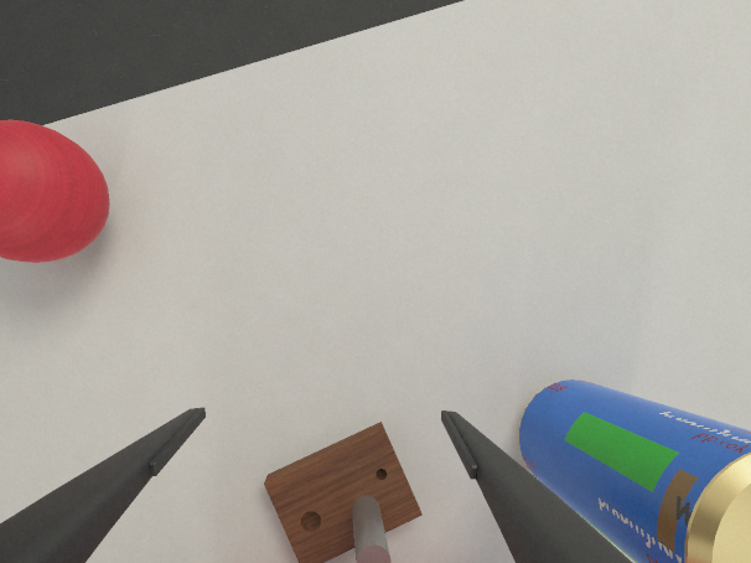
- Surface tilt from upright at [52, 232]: 26 degrees
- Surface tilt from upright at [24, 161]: 54 degrees
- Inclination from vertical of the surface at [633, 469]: 0 degrees
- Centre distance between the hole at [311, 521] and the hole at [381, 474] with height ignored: 46 mm
